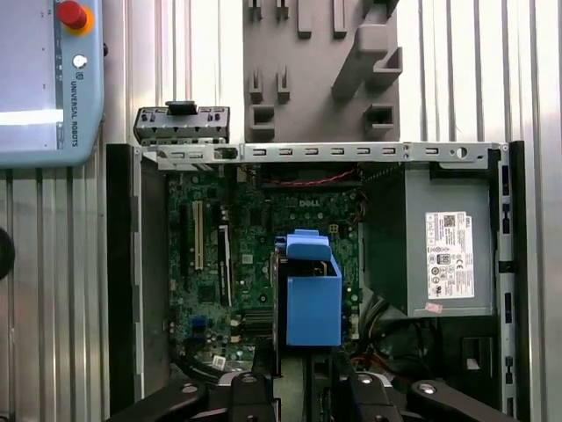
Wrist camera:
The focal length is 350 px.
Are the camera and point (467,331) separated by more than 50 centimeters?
no
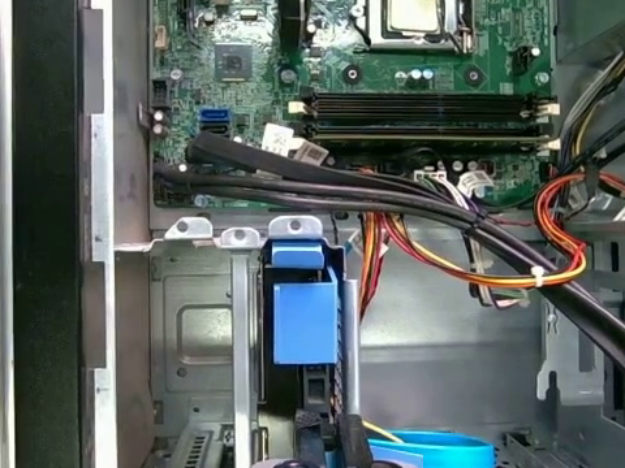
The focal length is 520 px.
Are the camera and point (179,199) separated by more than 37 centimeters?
no
